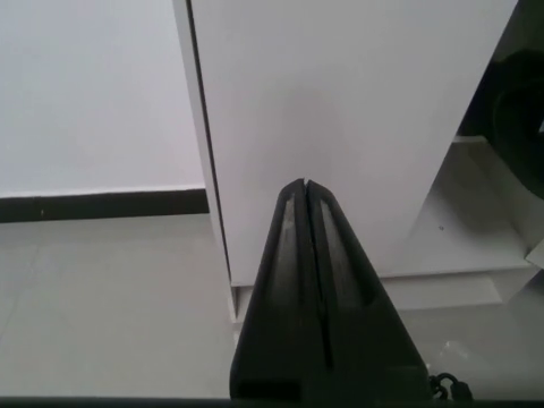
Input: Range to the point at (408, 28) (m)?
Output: 0.247 metres.
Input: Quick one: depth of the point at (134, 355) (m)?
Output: 0.525 metres.
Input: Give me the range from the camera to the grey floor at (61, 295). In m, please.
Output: 0.576 metres.
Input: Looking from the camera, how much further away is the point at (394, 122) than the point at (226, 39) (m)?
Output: 0.059 metres.
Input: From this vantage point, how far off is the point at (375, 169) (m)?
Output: 0.338 metres.
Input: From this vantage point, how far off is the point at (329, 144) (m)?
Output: 0.313 metres.
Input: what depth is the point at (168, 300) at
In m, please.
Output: 0.573 metres.
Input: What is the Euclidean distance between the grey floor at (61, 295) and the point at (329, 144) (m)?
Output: 0.499 metres.
